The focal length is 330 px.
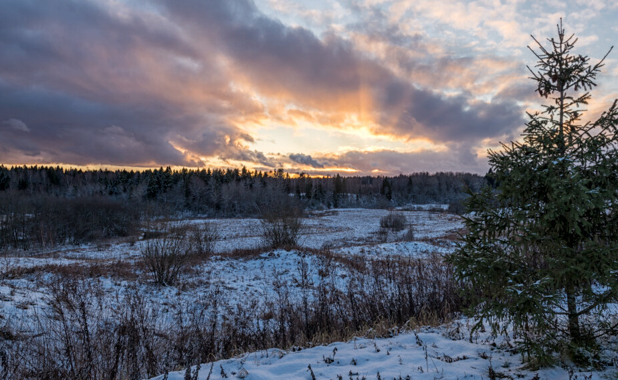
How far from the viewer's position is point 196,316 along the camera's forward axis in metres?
10.4

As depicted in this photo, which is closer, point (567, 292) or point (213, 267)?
point (567, 292)

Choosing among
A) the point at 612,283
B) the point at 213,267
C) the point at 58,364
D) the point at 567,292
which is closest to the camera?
the point at 612,283

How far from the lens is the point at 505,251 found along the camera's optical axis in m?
5.14

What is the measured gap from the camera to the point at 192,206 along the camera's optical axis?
256 ft

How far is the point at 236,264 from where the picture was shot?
1800cm

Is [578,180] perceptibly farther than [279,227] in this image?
No

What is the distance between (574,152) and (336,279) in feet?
40.1

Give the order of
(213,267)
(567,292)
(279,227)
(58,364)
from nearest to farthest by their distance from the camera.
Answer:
(567,292)
(58,364)
(213,267)
(279,227)

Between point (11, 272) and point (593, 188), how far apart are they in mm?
19156

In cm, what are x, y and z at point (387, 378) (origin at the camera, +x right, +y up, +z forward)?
(101, -237, 428)

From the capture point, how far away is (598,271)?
3722 millimetres

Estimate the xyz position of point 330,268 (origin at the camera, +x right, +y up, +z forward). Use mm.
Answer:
(1093, -3795, 16409)

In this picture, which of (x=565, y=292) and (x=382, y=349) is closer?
(x=565, y=292)

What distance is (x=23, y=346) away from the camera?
25.1ft

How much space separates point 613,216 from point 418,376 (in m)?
3.20

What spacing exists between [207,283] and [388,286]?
7818 millimetres

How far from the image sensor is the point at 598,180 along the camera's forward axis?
3.89 m

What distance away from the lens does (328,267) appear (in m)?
16.0

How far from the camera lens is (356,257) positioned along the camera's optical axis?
19430mm

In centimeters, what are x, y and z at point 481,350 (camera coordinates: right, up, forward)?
(265, -243, 505)

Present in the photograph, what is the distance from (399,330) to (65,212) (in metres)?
47.6

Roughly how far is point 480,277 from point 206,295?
1081cm
